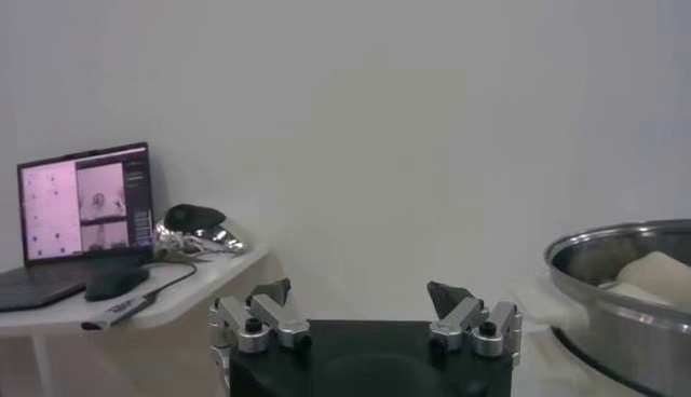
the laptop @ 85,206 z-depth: 32.4 in
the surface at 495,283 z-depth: 27.4 in
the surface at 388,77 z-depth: 27.8 in
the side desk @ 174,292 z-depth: 19.8 in
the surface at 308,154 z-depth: 29.4 in
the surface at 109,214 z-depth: 31.7 in
